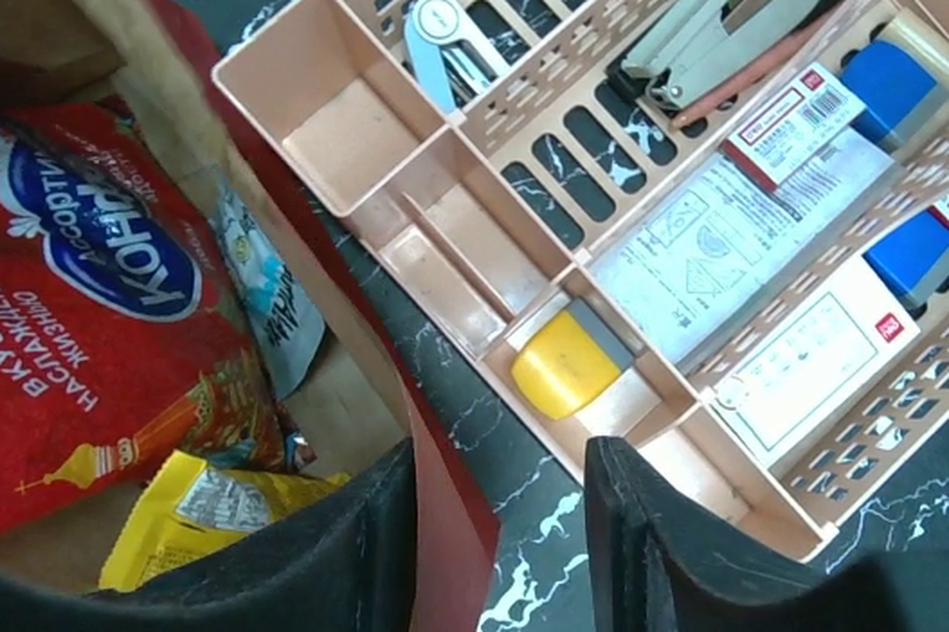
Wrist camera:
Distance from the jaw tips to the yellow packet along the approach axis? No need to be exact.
0.05 m
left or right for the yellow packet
left
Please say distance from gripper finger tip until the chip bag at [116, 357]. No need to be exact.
0.19 m
